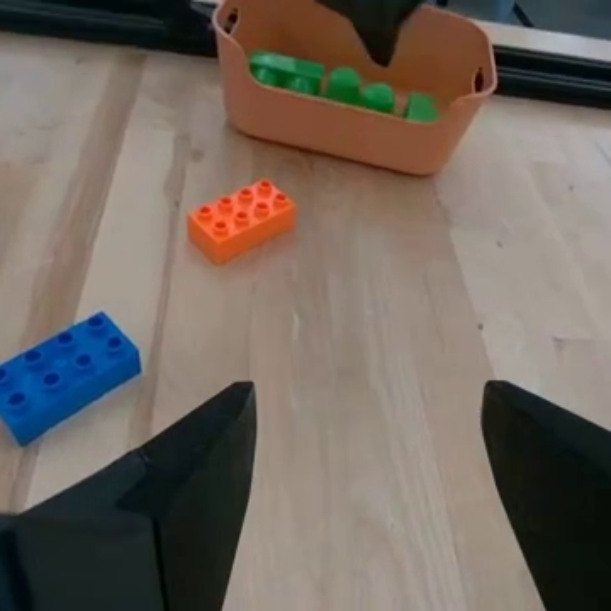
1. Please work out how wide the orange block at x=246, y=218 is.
34 mm
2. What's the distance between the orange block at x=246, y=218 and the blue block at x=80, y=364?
131 mm
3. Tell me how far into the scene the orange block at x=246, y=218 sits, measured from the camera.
334 mm
